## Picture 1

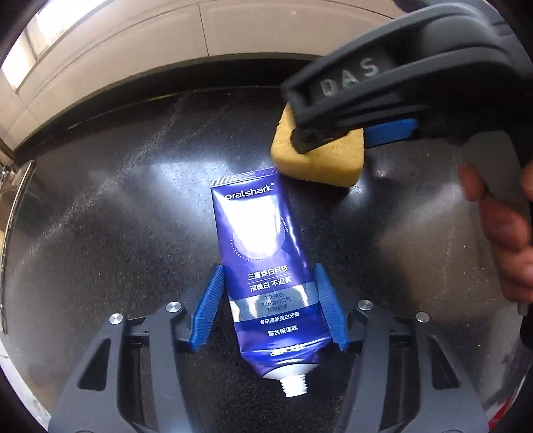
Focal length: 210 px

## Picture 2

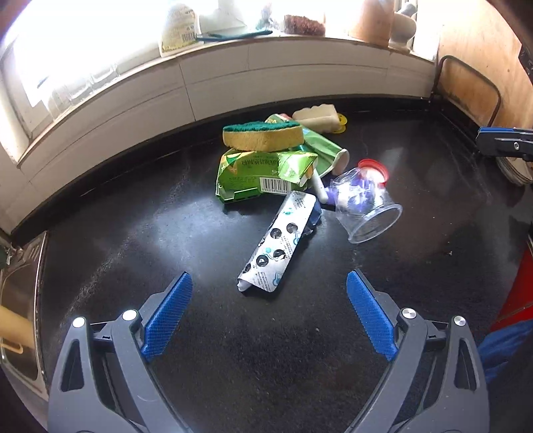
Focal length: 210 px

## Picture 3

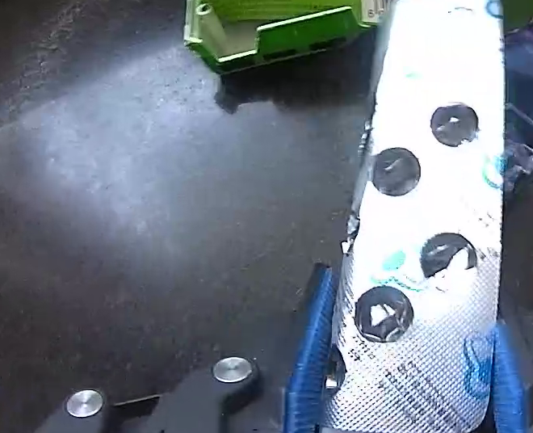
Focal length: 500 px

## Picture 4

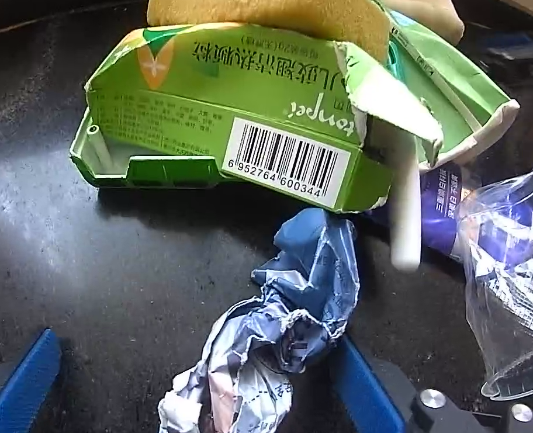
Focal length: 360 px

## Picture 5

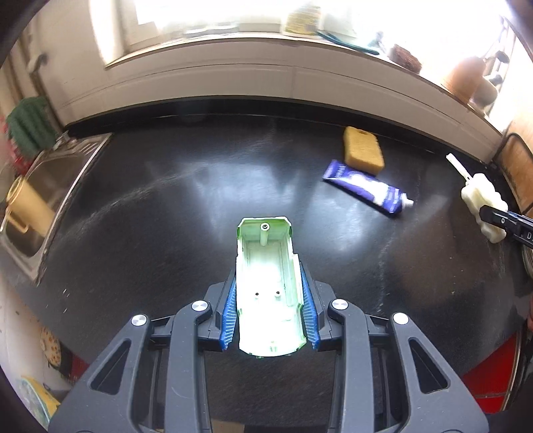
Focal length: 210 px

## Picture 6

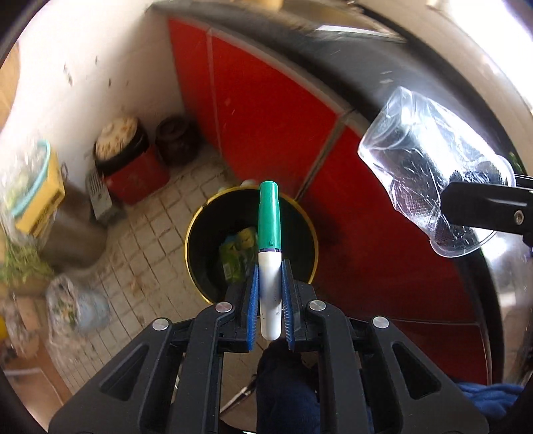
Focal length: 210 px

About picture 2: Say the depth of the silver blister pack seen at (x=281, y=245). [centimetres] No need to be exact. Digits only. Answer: 19
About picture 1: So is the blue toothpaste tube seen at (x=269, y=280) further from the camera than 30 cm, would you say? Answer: no
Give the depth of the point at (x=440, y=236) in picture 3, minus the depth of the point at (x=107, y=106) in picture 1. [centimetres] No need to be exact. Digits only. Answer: -11
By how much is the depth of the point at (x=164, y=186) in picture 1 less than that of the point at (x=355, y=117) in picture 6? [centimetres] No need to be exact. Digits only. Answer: 4
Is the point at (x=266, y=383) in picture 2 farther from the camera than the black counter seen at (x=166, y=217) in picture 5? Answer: no
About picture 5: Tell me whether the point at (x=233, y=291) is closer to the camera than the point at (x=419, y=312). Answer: yes
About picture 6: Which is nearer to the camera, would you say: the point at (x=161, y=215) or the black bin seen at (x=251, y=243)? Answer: black bin seen at (x=251, y=243)
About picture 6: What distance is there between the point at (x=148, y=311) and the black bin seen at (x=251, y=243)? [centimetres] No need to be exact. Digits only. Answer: 60
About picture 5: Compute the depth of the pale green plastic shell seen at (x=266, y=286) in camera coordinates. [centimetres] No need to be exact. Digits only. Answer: 11
